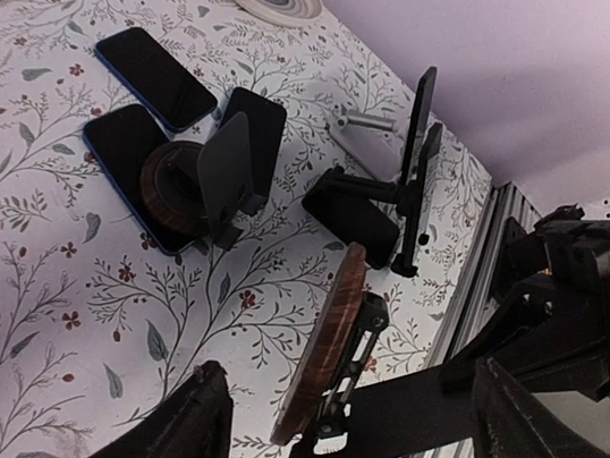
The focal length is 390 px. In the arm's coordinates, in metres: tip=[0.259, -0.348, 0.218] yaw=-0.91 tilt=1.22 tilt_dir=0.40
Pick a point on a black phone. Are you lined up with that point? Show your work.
Black phone: pixel (133, 56)
Spot straight below the gripper: (305, 393)
Error right in the picture ≈ -0.149 m
Error up in the picture ≈ 0.313 m
Picture right, in the arm's axes = (cos(yaw), sin(yaw)) = (cos(-0.91), sin(-0.91)) = (0.614, -0.790)
Picture up, in the arm's axes = (-sin(yaw), cos(yaw)) = (0.790, 0.614)
Move = error right · picture right + error up · picture up = -0.149 · (0.614, -0.790) + 0.313 · (0.790, 0.614) = (0.156, 0.310) m
New position = tip + move = (0.259, -0.348) + (0.156, 0.310) = (0.415, -0.038) m
Length of the move = √(0.156² + 0.310²) = 0.347 m
Lined up (within 0.02 m)? 0.347 ≥ 0.02, so no
